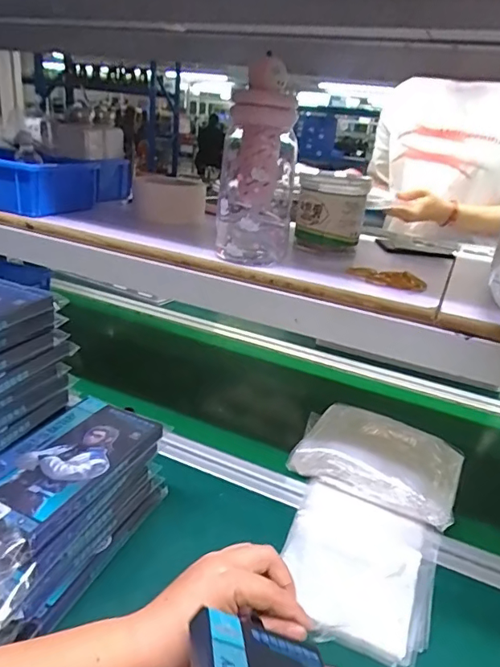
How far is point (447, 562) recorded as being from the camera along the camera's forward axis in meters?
0.468

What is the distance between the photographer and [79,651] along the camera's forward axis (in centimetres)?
30.2

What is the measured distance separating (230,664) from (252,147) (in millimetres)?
418

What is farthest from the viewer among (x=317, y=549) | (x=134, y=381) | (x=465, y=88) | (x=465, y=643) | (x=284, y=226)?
(x=465, y=88)

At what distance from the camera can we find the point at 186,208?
698mm

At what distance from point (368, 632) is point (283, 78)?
0.485 m

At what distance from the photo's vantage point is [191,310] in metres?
1.031

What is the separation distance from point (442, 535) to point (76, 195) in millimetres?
609

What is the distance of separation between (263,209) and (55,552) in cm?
36.2

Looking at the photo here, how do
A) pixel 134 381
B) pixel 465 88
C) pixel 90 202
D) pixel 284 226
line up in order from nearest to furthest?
1. pixel 284 226
2. pixel 90 202
3. pixel 134 381
4. pixel 465 88

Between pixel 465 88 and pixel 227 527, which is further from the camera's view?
pixel 465 88

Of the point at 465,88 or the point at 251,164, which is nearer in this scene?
the point at 251,164

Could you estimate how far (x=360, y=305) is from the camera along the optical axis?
17.88 inches

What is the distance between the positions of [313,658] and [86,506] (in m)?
0.205

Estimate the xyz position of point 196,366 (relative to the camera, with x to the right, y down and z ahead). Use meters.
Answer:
(-0.090, 0.056, 0.826)

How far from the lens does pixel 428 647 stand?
0.387m

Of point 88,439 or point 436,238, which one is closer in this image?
point 88,439

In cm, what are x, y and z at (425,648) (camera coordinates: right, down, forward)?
(13.8, 24.9, 38.5)

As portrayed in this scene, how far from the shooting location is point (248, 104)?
462 millimetres

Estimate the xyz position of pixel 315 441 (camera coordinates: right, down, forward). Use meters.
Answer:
(0.075, 0.123, 0.557)

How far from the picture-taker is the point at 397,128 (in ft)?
3.561

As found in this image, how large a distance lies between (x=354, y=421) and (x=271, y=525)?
173 mm

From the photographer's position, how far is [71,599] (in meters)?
0.396
